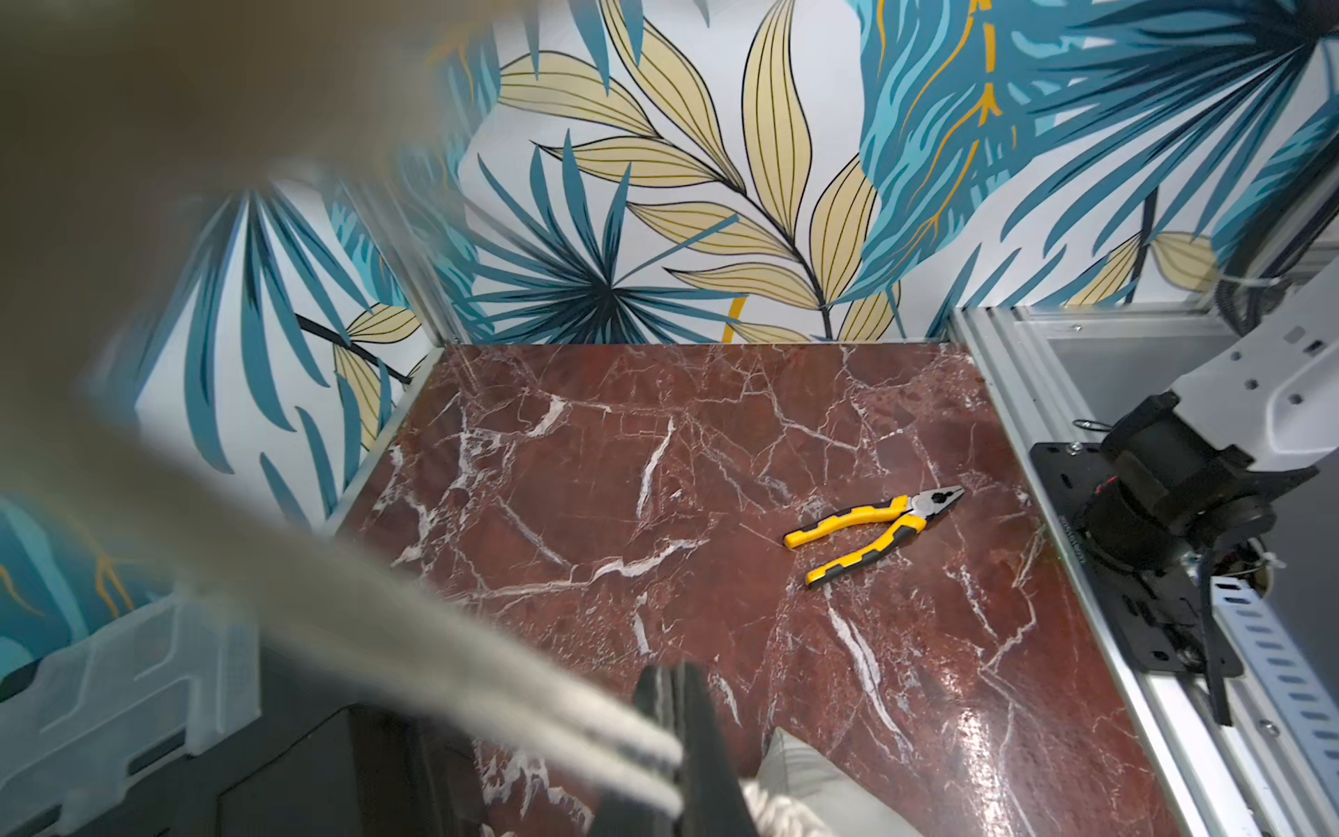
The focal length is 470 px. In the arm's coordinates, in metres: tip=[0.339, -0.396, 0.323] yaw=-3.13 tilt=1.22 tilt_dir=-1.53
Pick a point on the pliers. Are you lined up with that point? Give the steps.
Pliers: at (904, 510)
Going straight down, the gripper lands at: (713, 824)
Offset right in the image ≈ 0.192 m
Offset up in the image ≈ 0.211 m
Image right, in the arm's axes = (cos(yaw), sin(yaw)) = (cos(-3.13), sin(-3.13)) = (-1.000, -0.012)
Image up, in the arm's axes = (-sin(yaw), cos(yaw)) = (0.012, -1.000)
Move = offset right × image right + offset up × image up = 0.192 × (-1.000, -0.012) + 0.211 × (0.012, -1.000) = (-0.189, -0.213) m
Target = tip + move = (0.339, -0.396) + (-0.189, -0.213) = (0.150, -0.609) m
Length of the move = √((-0.189)² + (-0.213)²) = 0.285 m
Lined up (within 0.02 m)? 0.285 ≥ 0.02, so no
